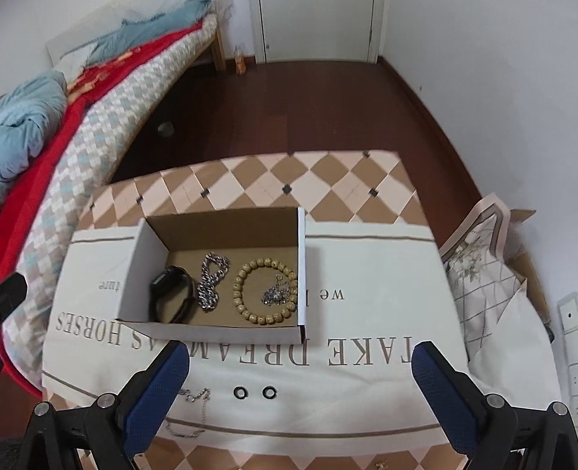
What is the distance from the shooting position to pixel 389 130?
1193mm

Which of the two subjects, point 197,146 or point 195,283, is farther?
point 197,146

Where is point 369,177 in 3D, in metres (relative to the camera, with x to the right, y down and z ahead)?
(0.117, -0.086, 0.379)

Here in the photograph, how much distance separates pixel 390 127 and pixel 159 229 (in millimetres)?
1254

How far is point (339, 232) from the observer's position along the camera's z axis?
1.076ft

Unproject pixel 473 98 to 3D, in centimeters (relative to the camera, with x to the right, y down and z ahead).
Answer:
(71.4, -57.3, 77.5)

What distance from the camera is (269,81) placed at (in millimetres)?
1559

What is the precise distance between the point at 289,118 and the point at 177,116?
0.68 meters

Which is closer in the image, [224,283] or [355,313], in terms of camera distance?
[355,313]

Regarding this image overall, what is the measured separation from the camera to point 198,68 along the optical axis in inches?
69.39

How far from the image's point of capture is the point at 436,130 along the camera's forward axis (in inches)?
44.25

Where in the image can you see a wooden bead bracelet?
(264, 293)

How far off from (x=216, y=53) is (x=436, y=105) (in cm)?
154.9

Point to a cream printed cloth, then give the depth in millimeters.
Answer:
[380,310], 269 millimeters

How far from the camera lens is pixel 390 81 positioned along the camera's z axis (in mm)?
1560

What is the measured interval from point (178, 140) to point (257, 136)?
42.1cm

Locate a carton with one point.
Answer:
(533,283)

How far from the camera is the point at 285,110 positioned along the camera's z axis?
1.32 metres

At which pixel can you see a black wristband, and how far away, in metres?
[171,295], 0.289 metres

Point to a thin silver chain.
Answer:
(191, 409)

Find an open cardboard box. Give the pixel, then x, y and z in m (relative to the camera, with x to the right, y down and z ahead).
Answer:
(136,258), at (-0.162, 0.020, 0.252)

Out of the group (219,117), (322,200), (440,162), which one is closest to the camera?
(322,200)

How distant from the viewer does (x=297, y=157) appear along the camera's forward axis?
41.0cm
